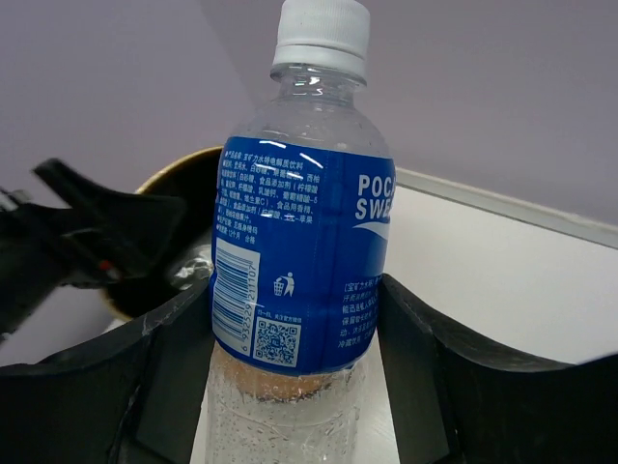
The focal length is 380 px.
- the point at (x=324, y=400) camera range: 137 mm
- the point at (x=534, y=103) camera range: 441 mm
- the point at (x=71, y=334) camera range: 686 mm
- the point at (x=271, y=328) camera range: 113 mm
- the point at (x=27, y=212) camera range: 249 mm
